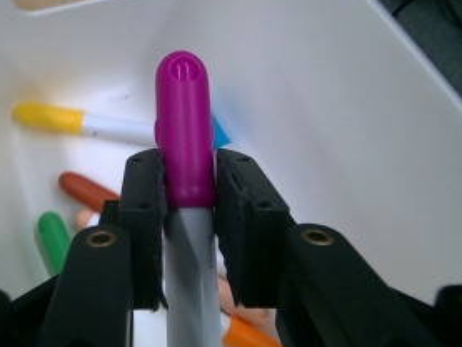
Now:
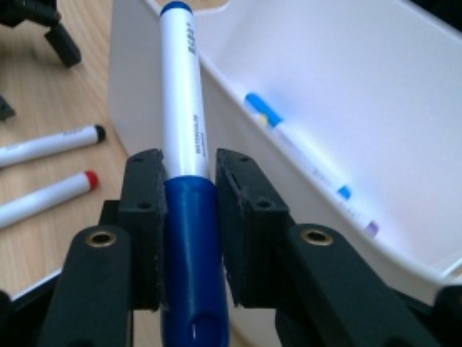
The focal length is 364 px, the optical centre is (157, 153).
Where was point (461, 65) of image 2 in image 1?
out of view
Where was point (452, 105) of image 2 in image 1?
[437, 207]
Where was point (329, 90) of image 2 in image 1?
[286, 120]
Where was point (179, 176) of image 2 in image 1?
moved
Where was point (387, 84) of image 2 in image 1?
[358, 141]
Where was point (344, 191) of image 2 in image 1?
hidden
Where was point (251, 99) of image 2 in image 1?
hidden
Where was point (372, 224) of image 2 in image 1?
hidden
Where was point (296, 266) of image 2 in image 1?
on the gripper
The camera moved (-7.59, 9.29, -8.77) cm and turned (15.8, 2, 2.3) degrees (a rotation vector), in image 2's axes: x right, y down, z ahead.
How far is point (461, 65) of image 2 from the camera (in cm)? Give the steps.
In image 1: out of view, so can't triangulate
Depth by eye ≈ 22.9 cm
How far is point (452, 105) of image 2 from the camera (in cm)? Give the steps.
In image 1: (437, 207)
Lens distortion: small
With the camera's turn undone = (437, 207) rotated by (-15.8, -2, -2.3) degrees = (442, 302)
Parallax in y = 302 - 105 = 197 px
Pixels from centre = 302 - 153 = 149 px
Depth = (focal length * move down - pixels from centre * move ahead) / parallax = (364 * 9.29 - 149 * (-8.77)) / 197 = (3381.56 - (-1306.73)) / 197 = 4688.29 / 197 = 23.8 cm
